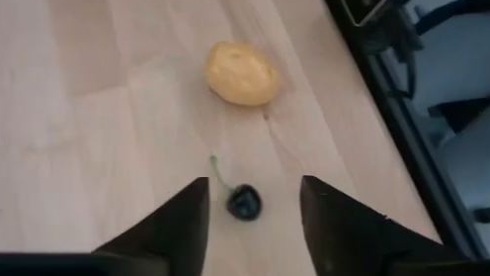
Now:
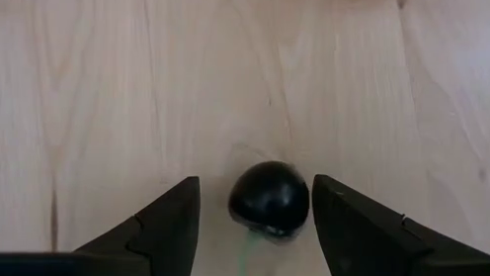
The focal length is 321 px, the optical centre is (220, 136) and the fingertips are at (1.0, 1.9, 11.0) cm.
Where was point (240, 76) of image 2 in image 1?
[195, 165]
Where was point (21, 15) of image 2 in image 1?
[76, 149]
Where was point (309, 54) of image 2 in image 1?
[228, 150]
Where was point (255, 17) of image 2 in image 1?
[197, 135]
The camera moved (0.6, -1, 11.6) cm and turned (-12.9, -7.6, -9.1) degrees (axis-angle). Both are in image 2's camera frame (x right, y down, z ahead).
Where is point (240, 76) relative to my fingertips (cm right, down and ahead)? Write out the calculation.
Same point in image 1: (195, 165)
Lens distortion: small
Corrected for the turn = (195, 165) rotated by (12.9, 7.6, 9.1) degrees = (239, 92)
Parallax in y = 92 - 76 = 16 px
Pixels from centre = 92 - 136 = -44 px
Depth = (focal length * move down - pixels from centre * move ahead) / parallax = (321 * (-1) - (-44) * 11.6) / 16 = (-321 - (-510.4)) / 16 = 189.4 / 16 = 11.8 cm
Right of the camera = (x - centre x) * depth / focal length = (240 - 220) * 11.8 / 321 = 0.7 cm
Down from the camera = (y - centre y) * depth / focal length = (76 - 136) * 11.8 / 321 = -2.2 cm
Offset = (right, down, depth) - fingertips = (0.7, -2.2, 11.8) - (1.0, 1.9, 11.0) = (-0.3, -4.1, 0.8) cm
Is that point where the fingertips would close? no
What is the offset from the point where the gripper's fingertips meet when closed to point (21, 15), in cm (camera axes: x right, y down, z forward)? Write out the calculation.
Same point in image 1: (76, 149)
Lens distortion: small
Corrected for the turn = (76, 149) rotated by (12.9, 7.6, 9.1) degrees = (127, 58)
Parallax in x = 127 - 21 = 106 px
Pixels from centre = 127 - 220 = -93 px
Depth = (focal length * move right - pixels from centre * move ahead) / parallax = (321 * 0.6 - (-93) * 11.6) / 106 = (192.6 - (-1078.8)) / 106 = 1271.4 / 106 = 12.0 cm
Right of the camera = (x - centre x) * depth / focal length = (21 - 220) * 12.0 / 321 = -7.4 cm
Down from the camera = (y - centre y) * depth / focal length = (15 - 136) * 12.0 / 321 = -4.5 cm
Offset = (right, down, depth) - fingertips = (-7.4, -4.5, 12.0) - (1.0, 1.9, 11.0) = (-8.4, -6.4, 1.0) cm
Is that point where the fingertips would close? no
